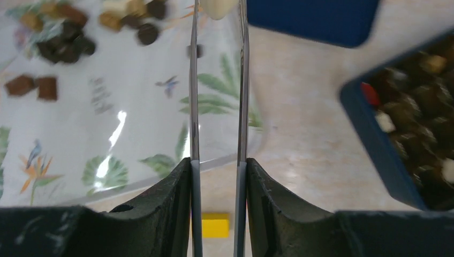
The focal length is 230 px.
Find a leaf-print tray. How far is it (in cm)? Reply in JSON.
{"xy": [93, 144], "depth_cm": 33.8}
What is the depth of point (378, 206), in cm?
31.8
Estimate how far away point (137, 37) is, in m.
0.34
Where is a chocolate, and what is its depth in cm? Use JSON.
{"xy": [19, 85], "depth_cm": 33.0}
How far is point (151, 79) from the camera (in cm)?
33.5
